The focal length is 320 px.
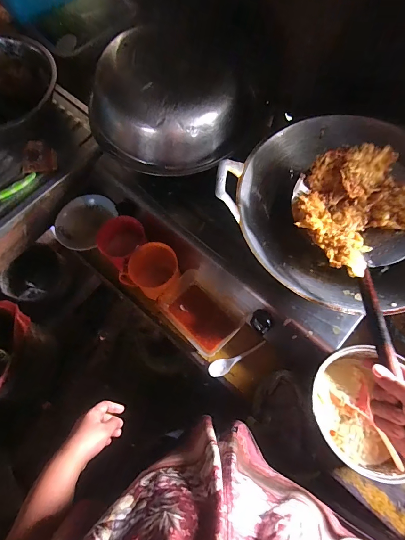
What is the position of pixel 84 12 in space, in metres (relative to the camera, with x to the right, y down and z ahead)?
(-0.298, -0.650, 0.813)

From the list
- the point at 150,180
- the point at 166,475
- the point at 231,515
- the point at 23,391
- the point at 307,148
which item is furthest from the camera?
the point at 23,391

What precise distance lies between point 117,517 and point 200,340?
0.444 metres

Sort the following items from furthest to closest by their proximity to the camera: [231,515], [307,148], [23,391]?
[23,391]
[307,148]
[231,515]

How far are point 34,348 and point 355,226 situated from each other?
1190 millimetres

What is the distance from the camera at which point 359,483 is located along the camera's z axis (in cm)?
59.4

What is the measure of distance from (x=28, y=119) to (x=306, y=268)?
735 millimetres

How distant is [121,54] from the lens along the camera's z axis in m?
0.620

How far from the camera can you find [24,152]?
31.26 inches

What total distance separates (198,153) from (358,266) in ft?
1.207

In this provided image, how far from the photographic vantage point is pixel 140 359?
1.355 metres

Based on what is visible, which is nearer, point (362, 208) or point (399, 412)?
point (399, 412)

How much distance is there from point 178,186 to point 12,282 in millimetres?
970

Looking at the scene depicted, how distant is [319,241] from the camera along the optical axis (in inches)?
20.46

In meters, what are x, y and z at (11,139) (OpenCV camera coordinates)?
(-0.469, -0.320, 0.790)

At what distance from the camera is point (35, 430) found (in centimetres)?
131.9

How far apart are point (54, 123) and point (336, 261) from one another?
0.730 m

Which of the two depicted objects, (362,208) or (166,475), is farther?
(362,208)

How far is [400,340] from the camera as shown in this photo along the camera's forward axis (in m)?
0.652

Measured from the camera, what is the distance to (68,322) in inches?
55.68

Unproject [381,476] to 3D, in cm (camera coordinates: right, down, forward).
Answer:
(28.4, 32.6, 50.9)

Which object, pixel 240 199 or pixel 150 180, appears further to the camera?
pixel 150 180

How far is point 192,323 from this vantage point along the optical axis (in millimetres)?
725
